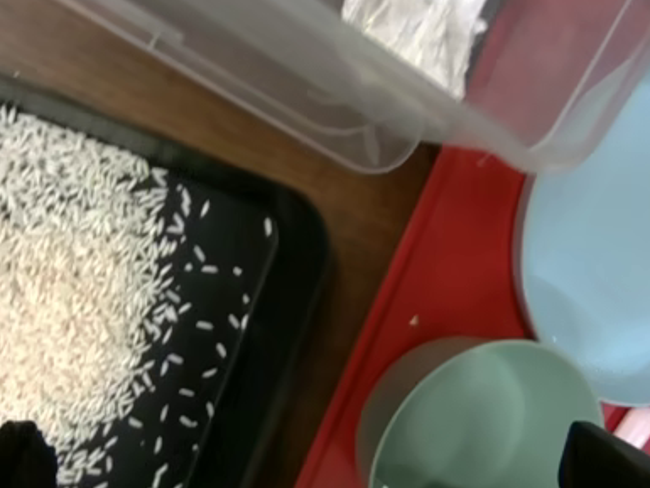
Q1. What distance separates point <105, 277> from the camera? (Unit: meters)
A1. 0.219 meters

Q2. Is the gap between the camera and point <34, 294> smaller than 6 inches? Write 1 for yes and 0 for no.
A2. 0

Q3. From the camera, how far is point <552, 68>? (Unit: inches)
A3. 7.9 inches

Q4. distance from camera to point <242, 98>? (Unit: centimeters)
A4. 22.6 centimeters

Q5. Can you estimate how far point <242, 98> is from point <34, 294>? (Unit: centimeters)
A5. 11.4 centimeters

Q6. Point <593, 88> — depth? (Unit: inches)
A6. 6.5 inches

